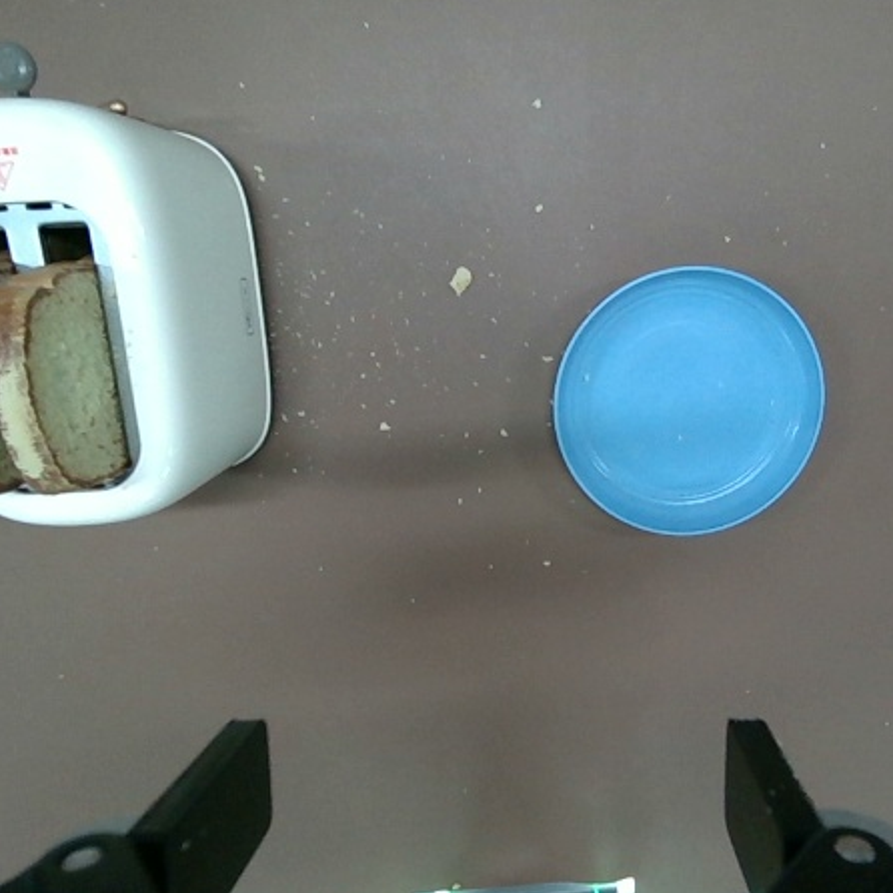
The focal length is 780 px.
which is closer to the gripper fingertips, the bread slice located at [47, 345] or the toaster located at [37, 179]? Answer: The bread slice.
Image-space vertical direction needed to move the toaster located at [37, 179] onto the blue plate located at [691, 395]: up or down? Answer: Down.
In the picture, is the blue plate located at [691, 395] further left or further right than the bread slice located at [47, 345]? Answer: Right.
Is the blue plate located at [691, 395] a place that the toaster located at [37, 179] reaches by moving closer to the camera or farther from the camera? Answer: Farther.
